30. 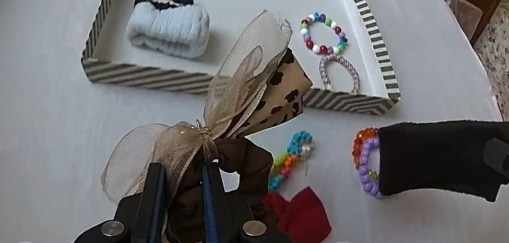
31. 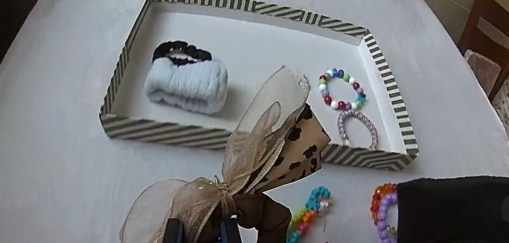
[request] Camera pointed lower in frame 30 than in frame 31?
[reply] Yes.
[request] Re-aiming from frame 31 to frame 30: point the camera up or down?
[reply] Down.
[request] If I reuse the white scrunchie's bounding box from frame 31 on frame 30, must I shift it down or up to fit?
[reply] Up.
